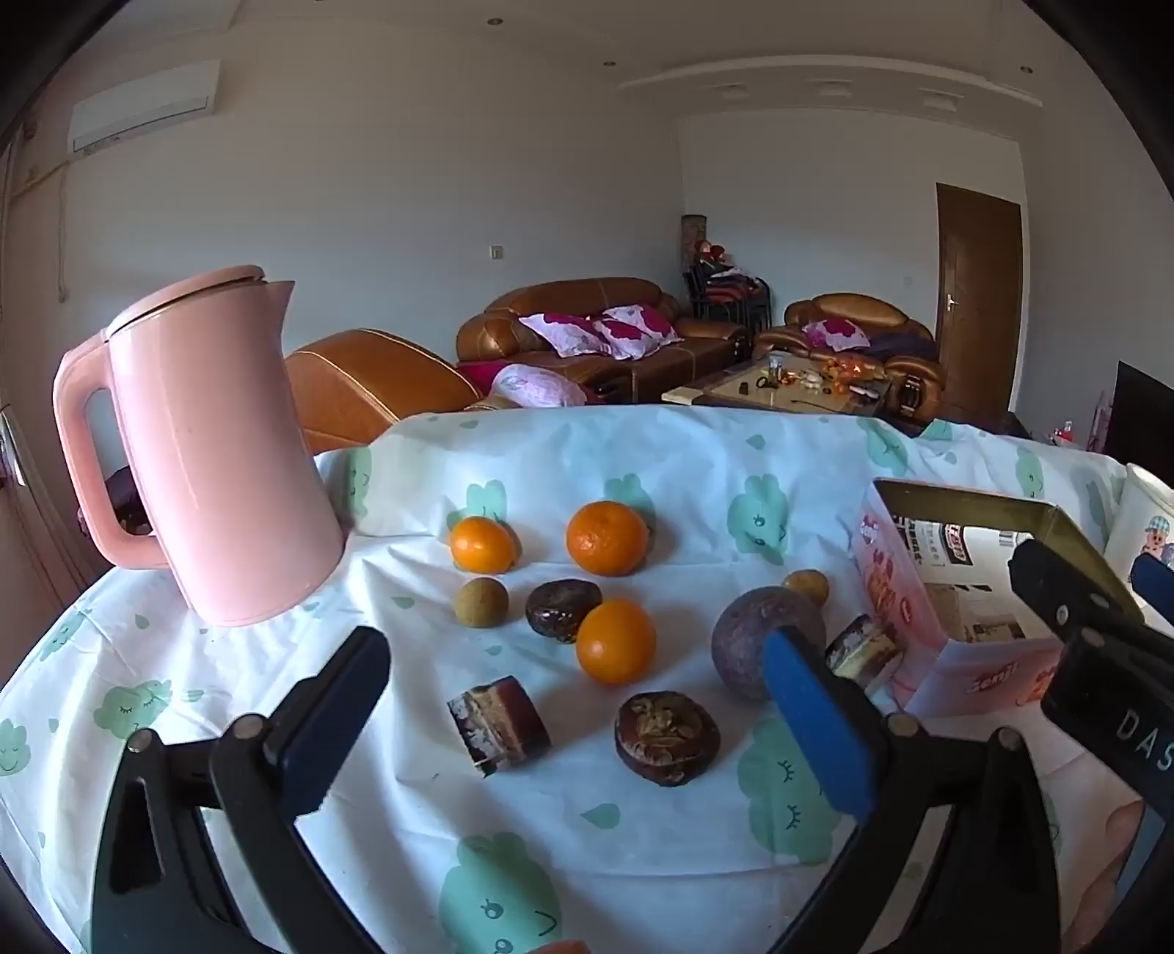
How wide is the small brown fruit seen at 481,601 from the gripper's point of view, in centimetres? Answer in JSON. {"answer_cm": 2.9}
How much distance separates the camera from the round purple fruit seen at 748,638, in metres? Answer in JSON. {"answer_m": 0.163}
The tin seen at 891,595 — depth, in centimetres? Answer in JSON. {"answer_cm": 18.8}
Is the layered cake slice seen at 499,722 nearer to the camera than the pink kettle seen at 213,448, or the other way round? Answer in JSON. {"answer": "layered cake slice"}
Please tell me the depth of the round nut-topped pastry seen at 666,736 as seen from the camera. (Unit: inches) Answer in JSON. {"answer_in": 5.7}
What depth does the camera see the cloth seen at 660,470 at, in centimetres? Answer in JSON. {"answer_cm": 29.9}
